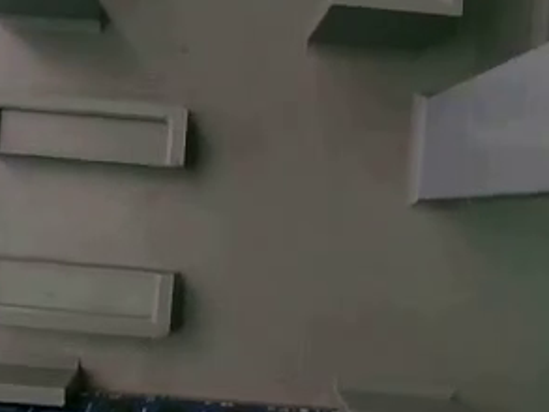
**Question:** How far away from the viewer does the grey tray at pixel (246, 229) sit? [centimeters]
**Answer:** Roughly 21.8 cm.

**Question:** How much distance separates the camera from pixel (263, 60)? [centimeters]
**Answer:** 21.9 cm.

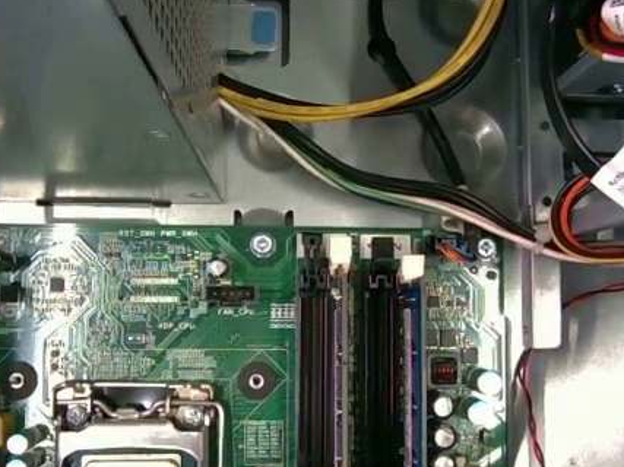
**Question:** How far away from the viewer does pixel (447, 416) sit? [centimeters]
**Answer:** Roughly 17.2 cm.

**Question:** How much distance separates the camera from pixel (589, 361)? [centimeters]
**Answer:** 20.3 cm.

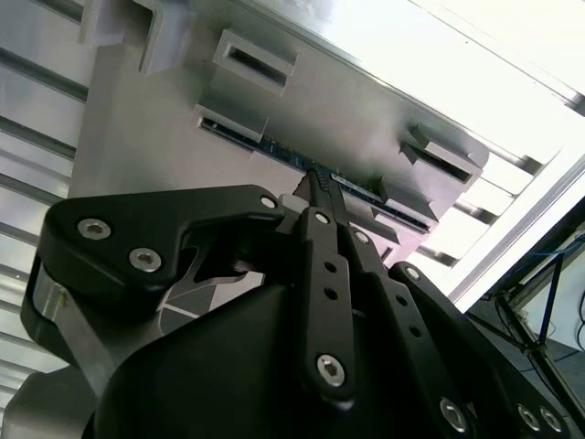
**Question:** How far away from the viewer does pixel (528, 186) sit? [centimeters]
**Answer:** Roughly 22.2 cm.

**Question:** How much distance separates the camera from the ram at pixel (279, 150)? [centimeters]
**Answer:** 19.9 cm.

